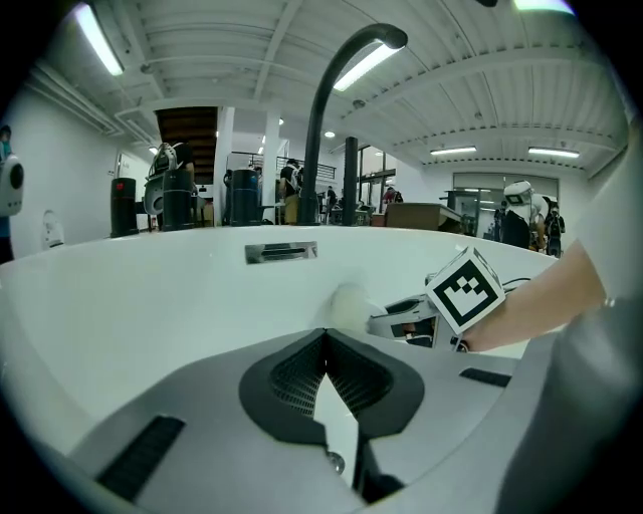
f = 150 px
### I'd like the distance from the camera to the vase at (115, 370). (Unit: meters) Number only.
no vase visible

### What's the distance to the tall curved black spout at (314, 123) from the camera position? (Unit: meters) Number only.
0.212

